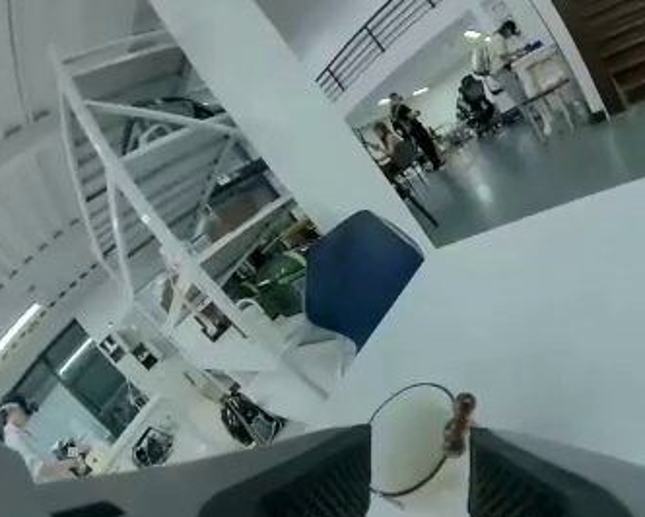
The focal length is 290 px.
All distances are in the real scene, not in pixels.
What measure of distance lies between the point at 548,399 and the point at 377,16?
24.156 feet

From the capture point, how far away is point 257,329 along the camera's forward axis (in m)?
1.048

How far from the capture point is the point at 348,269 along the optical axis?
981mm

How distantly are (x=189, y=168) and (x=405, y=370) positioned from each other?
141.5cm

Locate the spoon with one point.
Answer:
(463, 414)

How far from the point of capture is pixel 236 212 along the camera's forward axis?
1.140 m

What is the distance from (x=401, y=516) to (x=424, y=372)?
7.02 inches

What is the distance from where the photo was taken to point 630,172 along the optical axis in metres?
0.893

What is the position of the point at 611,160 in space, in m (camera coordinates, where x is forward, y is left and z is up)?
(1.096, -1.544, 0.625)

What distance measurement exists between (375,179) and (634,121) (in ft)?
6.293

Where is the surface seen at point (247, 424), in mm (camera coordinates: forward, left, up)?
(1901, 563, -1092)

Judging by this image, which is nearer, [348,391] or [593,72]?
[348,391]

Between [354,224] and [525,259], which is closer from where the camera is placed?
[525,259]

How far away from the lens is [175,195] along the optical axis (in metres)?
1.580

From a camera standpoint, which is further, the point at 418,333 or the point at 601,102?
the point at 601,102

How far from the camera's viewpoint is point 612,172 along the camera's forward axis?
3.300 ft

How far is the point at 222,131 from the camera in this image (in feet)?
4.012

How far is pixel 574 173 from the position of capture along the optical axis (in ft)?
4.295

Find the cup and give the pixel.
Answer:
(407, 449)
